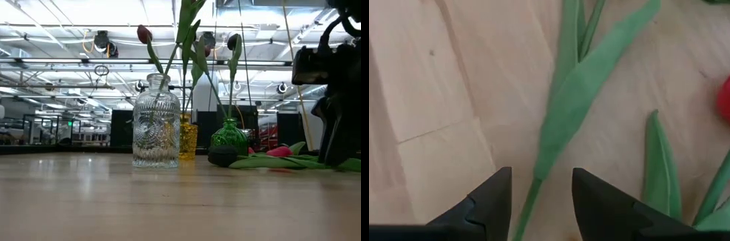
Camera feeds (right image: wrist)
(1) how far r the fingers from the green stem near 523,215
Solution: approx 22 millimetres
